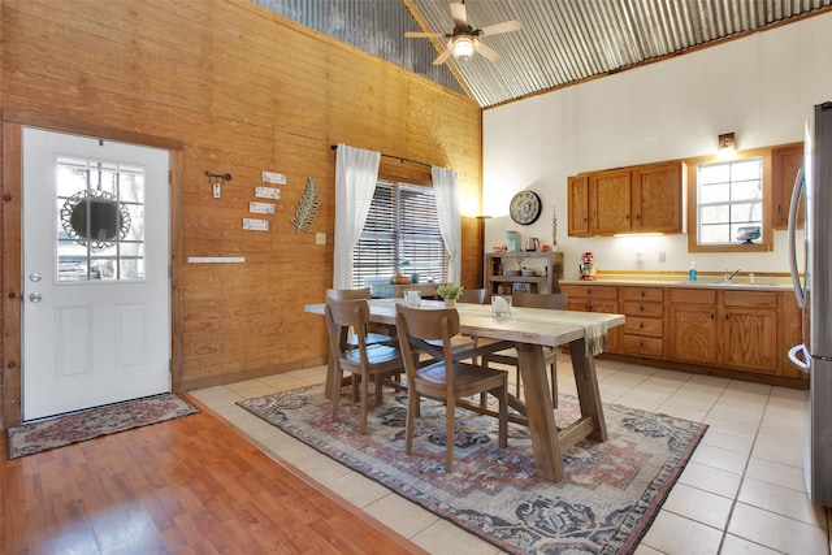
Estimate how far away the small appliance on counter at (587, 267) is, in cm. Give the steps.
Endpoints: (587, 251), (587, 280)
Physical size ≈ 38.0 cm
Apparent size = 280 - 251 = 29 px
Focal length ≈ 440 px
Distance from the camera = focal length · physical size / apparent size = 440 · 38.0 / 29 = 576.6 cm
